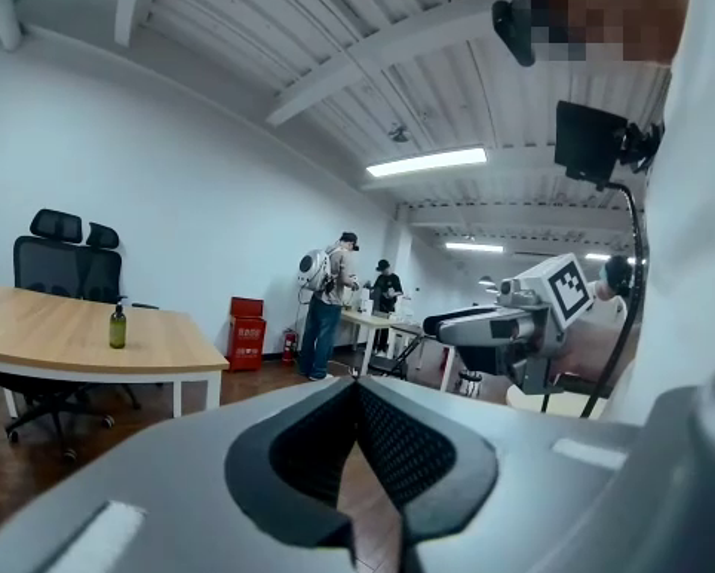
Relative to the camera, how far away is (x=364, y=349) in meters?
3.462

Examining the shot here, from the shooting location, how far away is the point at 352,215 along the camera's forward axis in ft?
9.318

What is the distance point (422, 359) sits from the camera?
3.205 meters

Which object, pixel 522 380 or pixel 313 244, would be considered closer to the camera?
pixel 522 380

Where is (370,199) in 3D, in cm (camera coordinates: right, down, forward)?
(17.7, -124.7, 306.6)

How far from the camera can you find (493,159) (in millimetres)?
1911

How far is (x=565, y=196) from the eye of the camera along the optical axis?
2.148 metres

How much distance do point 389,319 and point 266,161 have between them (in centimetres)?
215.2

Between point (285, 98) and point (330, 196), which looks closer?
point (285, 98)

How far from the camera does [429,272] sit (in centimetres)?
439.4

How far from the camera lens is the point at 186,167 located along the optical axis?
130.5 centimetres

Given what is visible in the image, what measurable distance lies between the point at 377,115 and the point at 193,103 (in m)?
1.579

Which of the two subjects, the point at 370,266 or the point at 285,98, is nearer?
the point at 285,98

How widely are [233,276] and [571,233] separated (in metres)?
5.103

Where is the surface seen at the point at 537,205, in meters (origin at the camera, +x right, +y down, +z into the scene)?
(2.636, -1.161, 2.607)

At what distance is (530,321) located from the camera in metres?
0.190

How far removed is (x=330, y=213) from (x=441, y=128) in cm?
149.6
